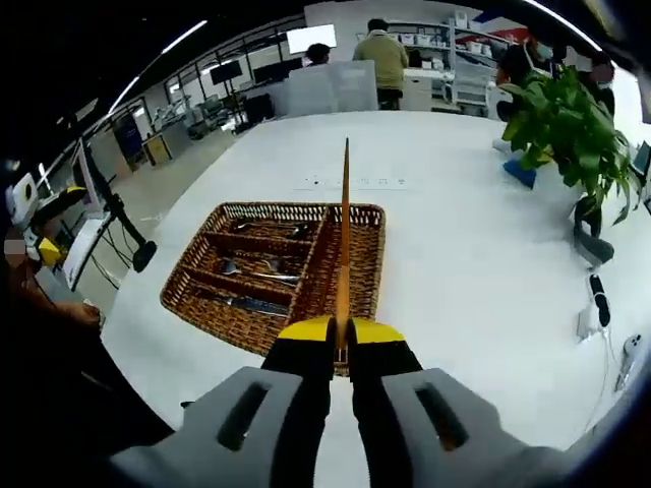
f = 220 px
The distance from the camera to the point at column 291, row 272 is 12.9in.
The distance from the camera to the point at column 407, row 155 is 21.5in.
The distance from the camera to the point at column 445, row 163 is 19.6in.
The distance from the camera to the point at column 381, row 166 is 20.5in.
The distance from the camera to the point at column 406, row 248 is 13.2in.
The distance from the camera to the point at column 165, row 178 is 118.3in.
